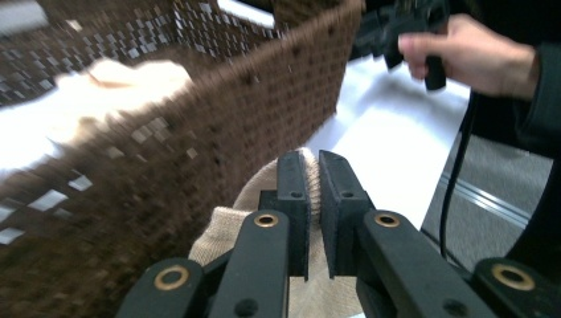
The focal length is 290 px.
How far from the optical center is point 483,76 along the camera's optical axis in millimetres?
299

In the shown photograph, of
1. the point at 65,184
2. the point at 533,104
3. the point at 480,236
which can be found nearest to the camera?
the point at 65,184

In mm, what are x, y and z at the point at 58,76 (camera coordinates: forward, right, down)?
(300, -234, -88)

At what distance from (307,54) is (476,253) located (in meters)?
1.164

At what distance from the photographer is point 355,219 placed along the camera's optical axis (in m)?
0.079

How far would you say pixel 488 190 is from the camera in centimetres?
125.9

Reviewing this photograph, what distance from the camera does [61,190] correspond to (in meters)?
0.098

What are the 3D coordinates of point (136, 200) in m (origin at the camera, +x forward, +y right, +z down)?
(0.130, -0.065, 0.019)

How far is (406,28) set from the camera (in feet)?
0.986

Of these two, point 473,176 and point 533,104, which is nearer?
point 533,104

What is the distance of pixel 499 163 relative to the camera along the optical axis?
1386mm

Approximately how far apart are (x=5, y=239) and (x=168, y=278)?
7.5cm

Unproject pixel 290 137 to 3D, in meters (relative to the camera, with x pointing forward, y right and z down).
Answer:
(0.252, 0.008, -0.019)

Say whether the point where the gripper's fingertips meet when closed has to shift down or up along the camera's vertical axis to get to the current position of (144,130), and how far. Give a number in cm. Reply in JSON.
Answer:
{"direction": "up", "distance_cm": 1.9}

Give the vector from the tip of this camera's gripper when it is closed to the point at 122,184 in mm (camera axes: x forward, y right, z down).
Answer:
(5, -76, 3)

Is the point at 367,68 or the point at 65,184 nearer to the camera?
the point at 65,184

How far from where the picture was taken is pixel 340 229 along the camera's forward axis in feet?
0.260

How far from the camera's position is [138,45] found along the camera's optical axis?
0.359 metres

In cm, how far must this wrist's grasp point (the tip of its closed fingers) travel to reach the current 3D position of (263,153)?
10.8

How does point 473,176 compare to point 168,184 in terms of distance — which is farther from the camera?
point 473,176

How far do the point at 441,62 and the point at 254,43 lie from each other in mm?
214

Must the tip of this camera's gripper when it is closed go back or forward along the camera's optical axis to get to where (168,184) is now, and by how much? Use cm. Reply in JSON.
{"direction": "forward", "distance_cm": 2.9}

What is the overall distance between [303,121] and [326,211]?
0.177m

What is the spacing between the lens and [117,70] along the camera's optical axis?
0.321 meters

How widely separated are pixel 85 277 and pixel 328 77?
227 millimetres

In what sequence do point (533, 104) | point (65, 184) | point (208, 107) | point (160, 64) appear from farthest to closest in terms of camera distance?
point (160, 64)
point (533, 104)
point (208, 107)
point (65, 184)

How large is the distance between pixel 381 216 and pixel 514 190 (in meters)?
1.579
